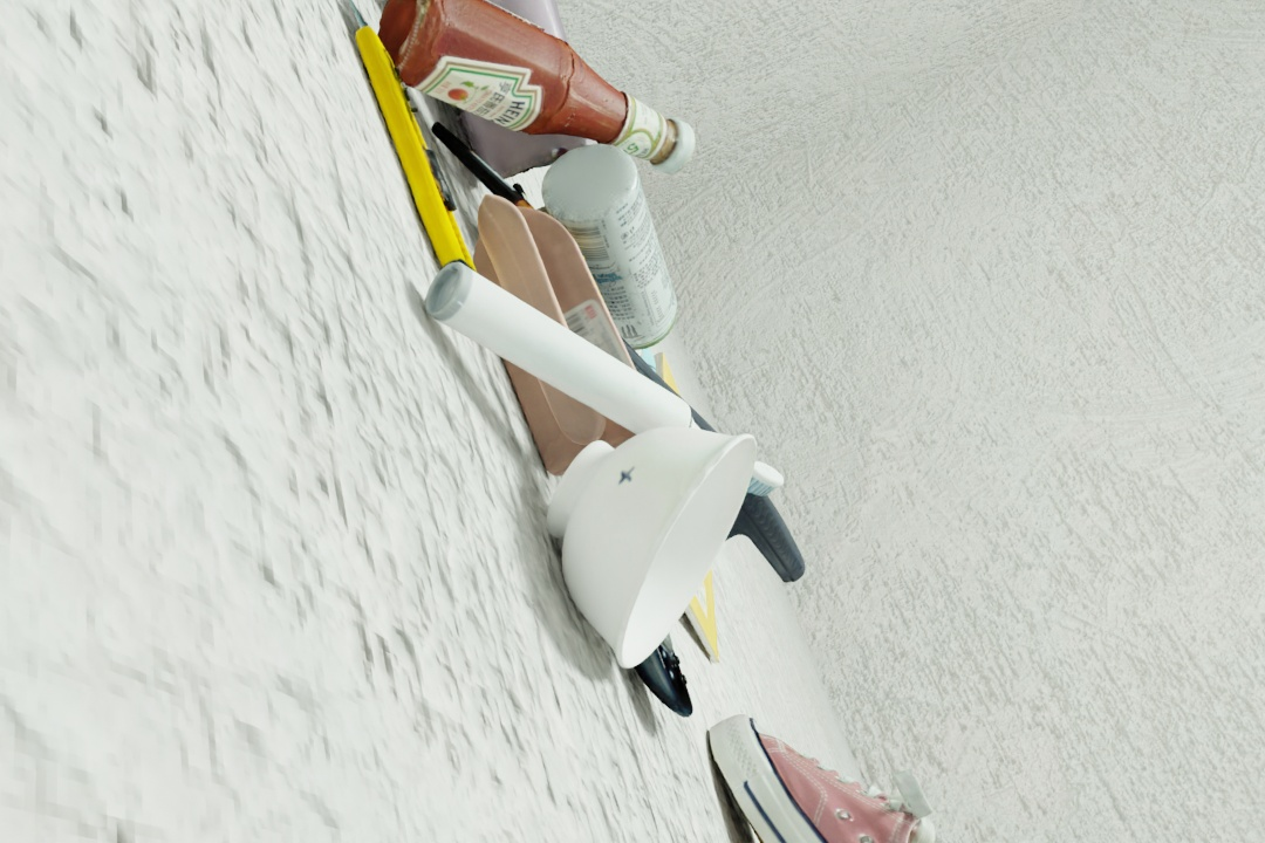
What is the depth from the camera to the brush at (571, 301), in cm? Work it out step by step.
Opposite edges: (488, 194), (587, 444)
Real size parallel to the image plane ≈ 14.0 cm
Size in pixels = sqrt((587 - 488)^2 + (444 - 194)^2) = 269 px
Focal length ≈ 1070 px
Distance from the camera = focal length * real size / size in pixels = 1070 * 14.0 / 269 = 55.7 cm
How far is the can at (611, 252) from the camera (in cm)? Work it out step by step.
Opposite edges: (578, 147), (641, 348)
Real size parallel to the image plane ≈ 13.3 cm
Size in pixels = sqrt((641 - 578)^2 + (348 - 147)^2) = 211 px
Distance from the camera = focal length * real size / size in pixels = 1070 * 13.3 / 211 = 67.4 cm
